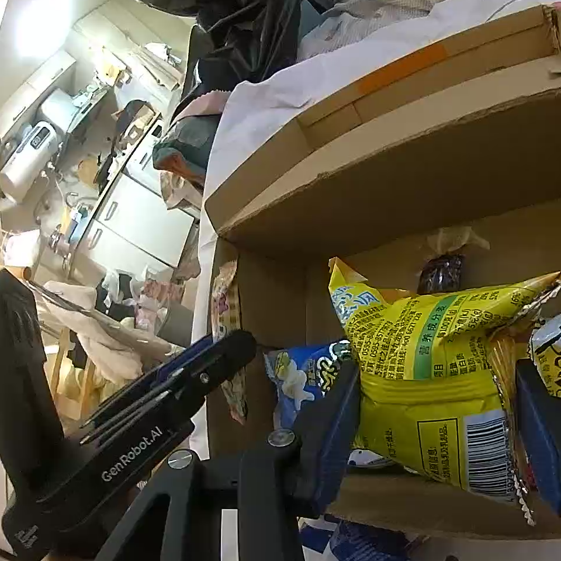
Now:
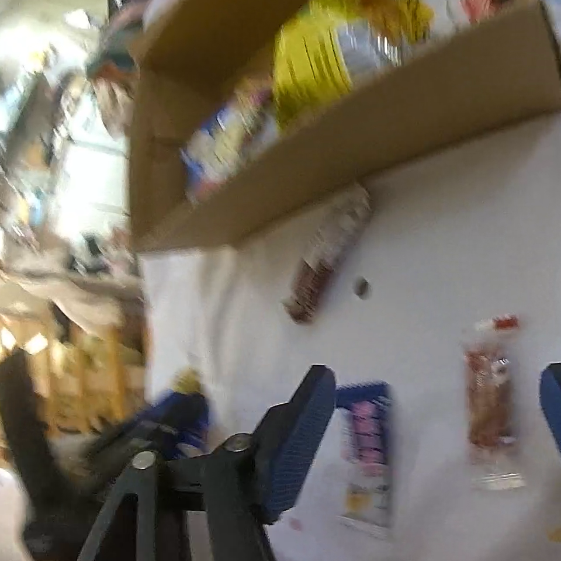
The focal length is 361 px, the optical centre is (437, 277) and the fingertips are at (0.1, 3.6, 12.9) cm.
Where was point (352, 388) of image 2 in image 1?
out of view
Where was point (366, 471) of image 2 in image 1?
out of view
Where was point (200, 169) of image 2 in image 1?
[291, 403]
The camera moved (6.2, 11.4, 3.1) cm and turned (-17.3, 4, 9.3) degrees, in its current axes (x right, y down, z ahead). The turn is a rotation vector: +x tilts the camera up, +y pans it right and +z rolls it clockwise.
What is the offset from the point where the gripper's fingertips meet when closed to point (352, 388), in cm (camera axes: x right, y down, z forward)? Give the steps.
In image 1: out of view, so can't triangulate
Depth ~ 17.5 cm
Right of the camera ~ -4.4 cm
Down from the camera ~ 5.7 cm
From the fingertips = (right, down, depth) - fingertips = (-4.4, 5.7, 17.5) - (0.1, 3.6, 12.9) = (-4.5, 2.1, 4.6) cm
Between the fingers? no
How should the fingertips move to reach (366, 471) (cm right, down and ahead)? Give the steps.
In image 1: out of view, so can't triangulate
Depth ~ 16.1 cm
Right of the camera ~ -3.6 cm
Down from the camera ~ 9.8 cm
From the fingertips = (right, down, depth) - fingertips = (-3.6, 9.8, 16.1) - (0.1, 3.6, 12.9) = (-3.7, 6.2, 3.2) cm
Between the fingers? no
